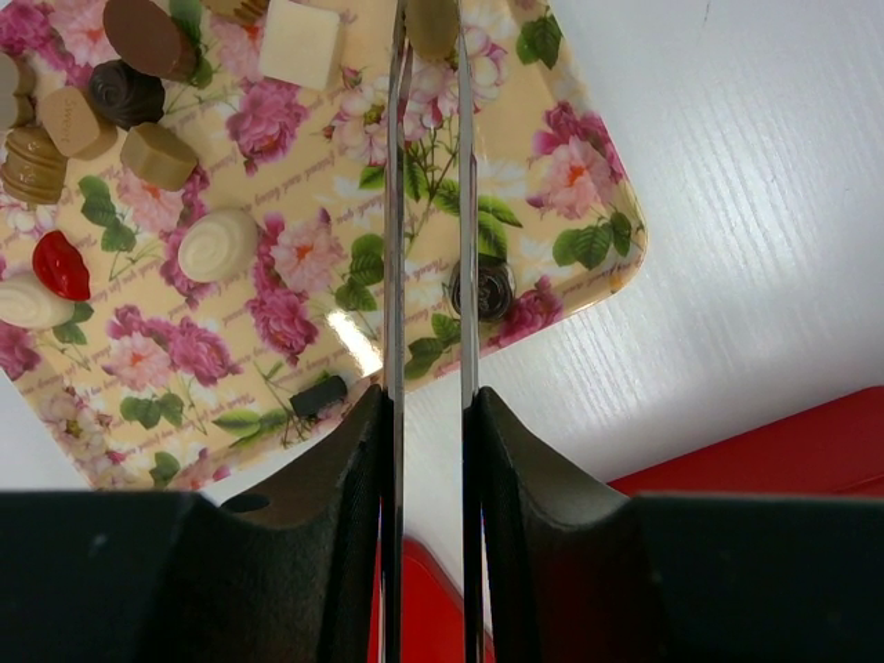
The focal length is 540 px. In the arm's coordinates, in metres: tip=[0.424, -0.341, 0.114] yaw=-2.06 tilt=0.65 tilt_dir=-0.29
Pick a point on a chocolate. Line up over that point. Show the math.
Chocolate: pixel (127, 95)
Where the gripper would land: (463, 327)
Offset right in the image ≈ -0.133 m
Offset up in the image ≈ 0.094 m
Image right, in the arm's axes = (cos(yaw), sin(yaw)) = (cos(-2.06), sin(-2.06)) = (-0.470, -0.883)
Image up, in the arm's axes = (-sin(yaw), cos(yaw)) = (0.883, -0.470)
Move = offset right × image right + offset up × image up = -0.133 × (-0.470, -0.883) + 0.094 × (0.883, -0.470) = (0.146, 0.073) m
Target = tip + move = (0.424, -0.341) + (0.146, 0.073) = (0.570, -0.268) m
Distance to move = √(0.146² + 0.073²) = 0.163 m
Lined up before moving (within 0.02 m)? 0.163 ≥ 0.02, so no
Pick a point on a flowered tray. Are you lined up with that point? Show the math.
Flowered tray: pixel (163, 387)
Where the gripper would land: (463, 327)
Offset right in the image ≈ -0.149 m
Offset up in the image ≈ -0.036 m
Image right, in the arm's axes = (cos(yaw), sin(yaw)) = (cos(-2.06), sin(-2.06)) = (-0.470, -0.883)
Image up, in the arm's axes = (-sin(yaw), cos(yaw)) = (0.883, -0.470)
Move = offset right × image right + offset up × image up = -0.149 × (-0.470, -0.883) + (-0.036) × (0.883, -0.470) = (0.038, 0.148) m
Target = tip + move = (0.424, -0.341) + (0.038, 0.148) = (0.462, -0.193) m
Distance to move = √(0.038² + 0.148²) = 0.153 m
Lined up (within 0.02 m)? 0.153 ≥ 0.02, so no
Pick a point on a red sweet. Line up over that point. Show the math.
Red sweet: pixel (60, 268)
Where the gripper would land: (463, 327)
Offset right in the image ≈ -0.185 m
Offset up in the image ≈ 0.024 m
Image right, in the arm's axes = (cos(yaw), sin(yaw)) = (cos(-2.06), sin(-2.06)) = (-0.470, -0.883)
Image up, in the arm's axes = (-sin(yaw), cos(yaw)) = (0.883, -0.470)
Move = offset right × image right + offset up × image up = -0.185 × (-0.470, -0.883) + 0.024 × (0.883, -0.470) = (0.108, 0.152) m
Target = tip + move = (0.424, -0.341) + (0.108, 0.152) = (0.532, -0.189) m
Distance to move = √(0.108² + 0.152²) = 0.186 m
Lined up before moving (within 0.02 m)? 0.186 ≥ 0.02, so no
